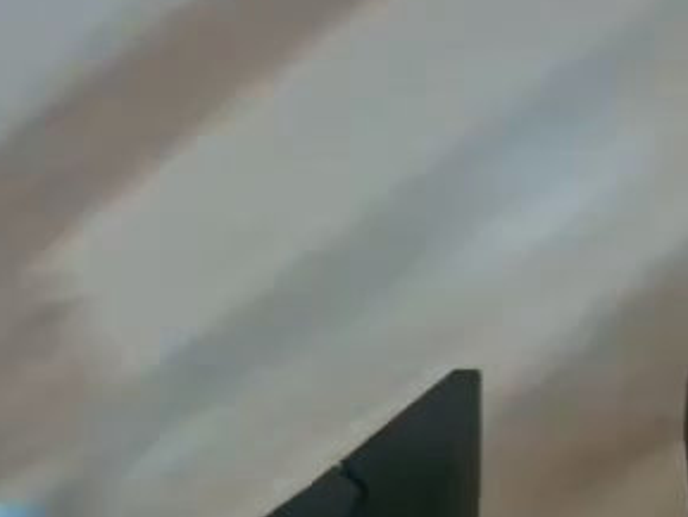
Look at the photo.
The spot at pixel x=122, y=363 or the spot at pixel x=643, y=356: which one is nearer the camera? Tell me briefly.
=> The spot at pixel x=643, y=356 is closer to the camera.
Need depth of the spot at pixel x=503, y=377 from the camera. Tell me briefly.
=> Estimated at 17.7 cm.
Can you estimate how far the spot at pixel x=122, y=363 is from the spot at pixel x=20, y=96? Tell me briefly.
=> 8.1 cm or so.
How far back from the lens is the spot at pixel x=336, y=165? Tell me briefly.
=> I'd say 19.8 cm.
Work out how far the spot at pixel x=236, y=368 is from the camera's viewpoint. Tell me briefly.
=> About 20.2 cm.
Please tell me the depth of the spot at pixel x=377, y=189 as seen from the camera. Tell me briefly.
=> Around 19.3 cm.
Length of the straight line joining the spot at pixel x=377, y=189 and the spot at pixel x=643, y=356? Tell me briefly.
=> It comes to 7.6 cm.
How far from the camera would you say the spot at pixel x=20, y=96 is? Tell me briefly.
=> Depth: 23.4 cm.
